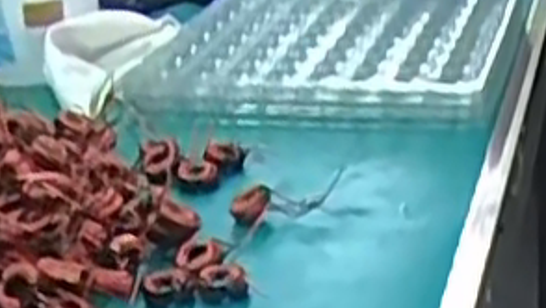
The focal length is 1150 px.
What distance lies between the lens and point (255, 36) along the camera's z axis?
95.6cm

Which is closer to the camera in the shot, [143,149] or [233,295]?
[233,295]

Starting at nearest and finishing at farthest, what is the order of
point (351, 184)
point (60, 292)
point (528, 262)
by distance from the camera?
point (60, 292), point (351, 184), point (528, 262)

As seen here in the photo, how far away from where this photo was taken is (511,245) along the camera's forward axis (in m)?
1.509

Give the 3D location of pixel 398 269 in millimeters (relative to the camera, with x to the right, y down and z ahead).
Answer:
(71, 66, 650)

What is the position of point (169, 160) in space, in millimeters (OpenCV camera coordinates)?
(-69, 4, 779)

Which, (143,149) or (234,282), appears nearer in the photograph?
(234,282)

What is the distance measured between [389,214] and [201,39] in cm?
30.4

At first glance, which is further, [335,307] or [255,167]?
[255,167]

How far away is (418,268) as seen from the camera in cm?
65.3

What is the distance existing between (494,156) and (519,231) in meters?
0.730

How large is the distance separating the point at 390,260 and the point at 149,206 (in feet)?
0.501

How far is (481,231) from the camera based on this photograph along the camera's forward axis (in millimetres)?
681

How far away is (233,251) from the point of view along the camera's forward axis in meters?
0.682

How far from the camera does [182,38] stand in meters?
0.960

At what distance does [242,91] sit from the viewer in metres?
0.870

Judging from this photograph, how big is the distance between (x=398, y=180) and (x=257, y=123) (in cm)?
14.0

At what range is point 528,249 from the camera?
1521mm

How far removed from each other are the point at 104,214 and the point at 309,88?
0.235 m

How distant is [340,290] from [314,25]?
1.253 feet

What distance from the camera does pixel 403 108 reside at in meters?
0.826

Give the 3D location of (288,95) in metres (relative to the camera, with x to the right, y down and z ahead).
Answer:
(0.012, -0.044, 0.859)

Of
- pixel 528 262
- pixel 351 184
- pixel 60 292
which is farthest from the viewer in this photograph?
pixel 528 262
